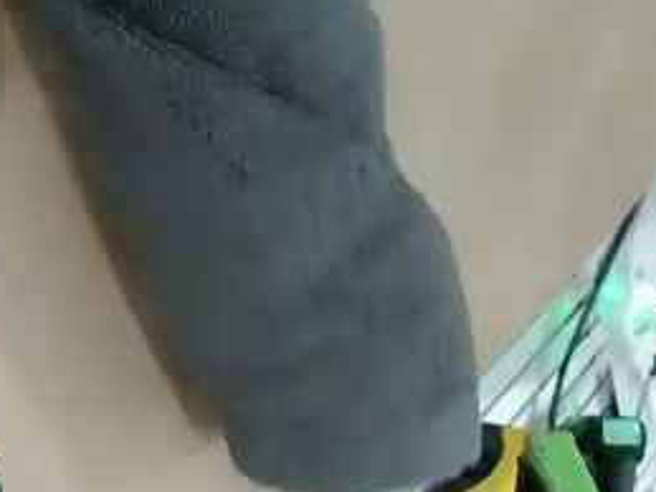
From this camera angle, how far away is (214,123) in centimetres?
22.5

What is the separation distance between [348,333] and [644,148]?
0.32m

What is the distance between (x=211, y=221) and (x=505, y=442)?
1.500 feet

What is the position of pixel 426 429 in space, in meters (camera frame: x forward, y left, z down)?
(0.276, -0.030, 0.056)

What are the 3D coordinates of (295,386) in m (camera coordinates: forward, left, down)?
(0.259, 0.009, 0.040)

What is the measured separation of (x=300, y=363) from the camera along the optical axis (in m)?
0.26

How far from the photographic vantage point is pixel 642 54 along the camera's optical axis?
19.62 inches

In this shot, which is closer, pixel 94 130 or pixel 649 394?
pixel 94 130

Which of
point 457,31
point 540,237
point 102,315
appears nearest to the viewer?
point 102,315

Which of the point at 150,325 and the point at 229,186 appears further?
the point at 150,325

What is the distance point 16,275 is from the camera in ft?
0.86

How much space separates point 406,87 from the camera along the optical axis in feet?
1.20

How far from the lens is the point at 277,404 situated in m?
0.26

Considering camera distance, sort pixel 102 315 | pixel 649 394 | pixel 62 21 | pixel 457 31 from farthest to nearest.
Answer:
1. pixel 649 394
2. pixel 457 31
3. pixel 102 315
4. pixel 62 21

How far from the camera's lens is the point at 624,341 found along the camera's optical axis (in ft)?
2.52

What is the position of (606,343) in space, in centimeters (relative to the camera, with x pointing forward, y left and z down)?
(76.8, -24.1, 8.5)

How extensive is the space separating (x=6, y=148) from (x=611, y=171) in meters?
0.34

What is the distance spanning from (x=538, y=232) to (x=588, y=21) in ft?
0.38

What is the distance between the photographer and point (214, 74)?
0.723ft

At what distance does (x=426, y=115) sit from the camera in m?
0.38

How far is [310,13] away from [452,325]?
106 millimetres

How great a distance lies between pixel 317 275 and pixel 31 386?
0.10 m
